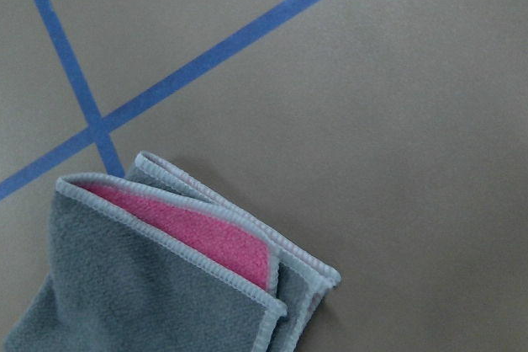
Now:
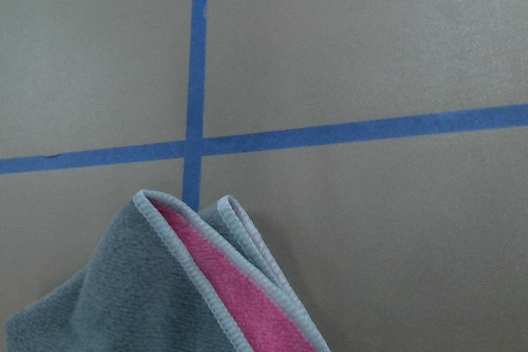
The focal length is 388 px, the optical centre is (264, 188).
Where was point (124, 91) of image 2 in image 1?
[15, 110]
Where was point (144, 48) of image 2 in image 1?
[13, 64]
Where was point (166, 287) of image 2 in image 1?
[126, 250]
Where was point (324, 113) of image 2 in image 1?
[193, 45]
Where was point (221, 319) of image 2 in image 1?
[182, 253]
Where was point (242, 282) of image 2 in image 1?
[185, 214]
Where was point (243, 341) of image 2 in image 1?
[207, 261]
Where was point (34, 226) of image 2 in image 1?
out of view
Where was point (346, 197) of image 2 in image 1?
[242, 107]
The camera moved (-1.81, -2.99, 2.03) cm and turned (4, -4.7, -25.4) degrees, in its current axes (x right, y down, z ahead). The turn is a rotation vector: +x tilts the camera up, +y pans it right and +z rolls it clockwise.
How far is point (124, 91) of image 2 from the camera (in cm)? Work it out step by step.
Same point in image 1: (15, 110)
Lens distortion: small
Without the rotation = (15, 110) rotated by (-4, 4.7, 25.4) degrees = (108, 54)
Disparity in y = 54 - 91 = -37 px
Pixels from centre = 54 - 188 = -134 px
Depth = (focal length * move down - pixels from centre * move ahead) / disparity = (388 * (-2.99) - (-134) * 2.03) / (-37) = (-1160.12 - (-272.02)) / (-37) = -888.1 / (-37) = 24.0 cm
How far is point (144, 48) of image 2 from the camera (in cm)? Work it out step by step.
Same point in image 1: (13, 64)
Lens distortion: small
Without the rotation = (13, 64) rotated by (-4, 4.7, 25.4) degrees = (126, 15)
Disparity in y = 15 - 48 = -33 px
Pixels from centre = 15 - 188 = -173 px
Depth = (focal length * move down - pixels from centre * move ahead) / disparity = (388 * (-2.99) - (-173) * 2.03) / (-33) = (-1160.12 - (-351.19)) / (-33) = -808.93 / (-33) = 24.5 cm
